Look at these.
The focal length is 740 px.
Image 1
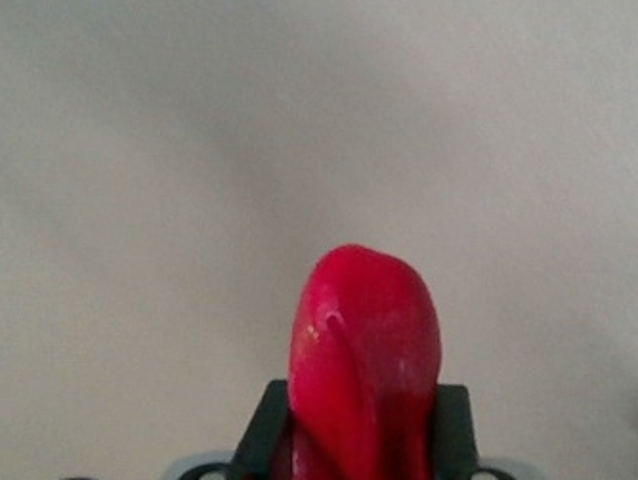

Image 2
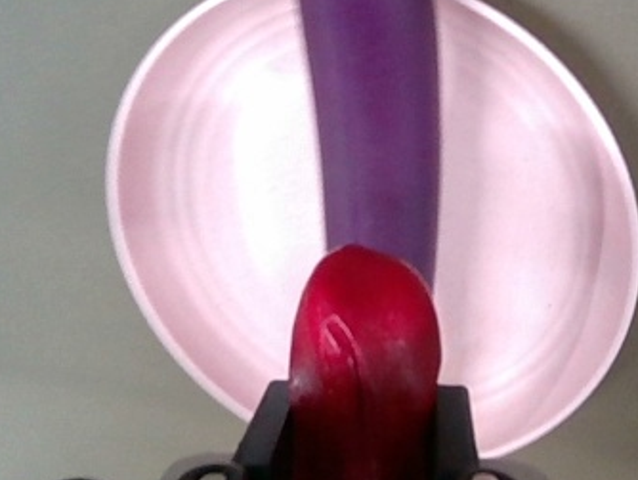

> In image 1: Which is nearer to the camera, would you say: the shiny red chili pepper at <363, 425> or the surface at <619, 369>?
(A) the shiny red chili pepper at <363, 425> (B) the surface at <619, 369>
A
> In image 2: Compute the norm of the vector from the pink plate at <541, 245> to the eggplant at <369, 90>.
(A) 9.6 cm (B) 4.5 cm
A
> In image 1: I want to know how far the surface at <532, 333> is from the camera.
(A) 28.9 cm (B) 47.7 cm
A
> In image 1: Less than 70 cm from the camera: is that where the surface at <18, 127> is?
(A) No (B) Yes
B
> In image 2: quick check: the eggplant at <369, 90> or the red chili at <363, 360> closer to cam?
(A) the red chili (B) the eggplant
A
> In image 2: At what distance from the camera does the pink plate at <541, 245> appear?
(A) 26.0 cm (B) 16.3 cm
A
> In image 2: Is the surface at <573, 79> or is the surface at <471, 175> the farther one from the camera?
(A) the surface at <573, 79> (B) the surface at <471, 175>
B
